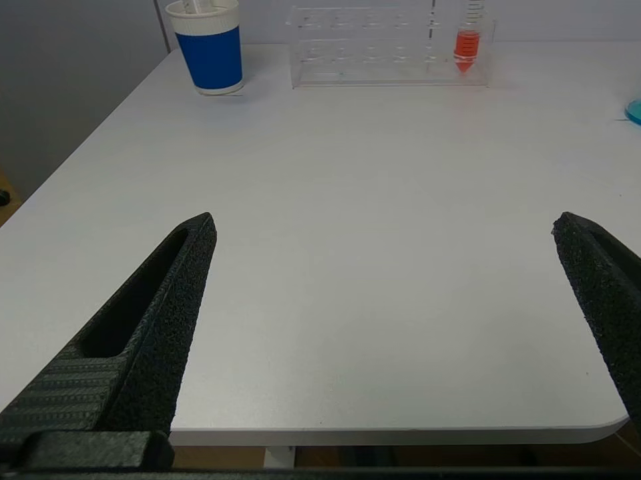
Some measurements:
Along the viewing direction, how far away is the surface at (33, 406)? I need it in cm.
~6.9 cm.
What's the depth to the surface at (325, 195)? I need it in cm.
~35.9 cm.
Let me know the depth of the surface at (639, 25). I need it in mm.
~607 mm.
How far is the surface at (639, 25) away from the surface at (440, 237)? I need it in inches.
~23.2 in.
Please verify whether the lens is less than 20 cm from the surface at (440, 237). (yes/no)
No.
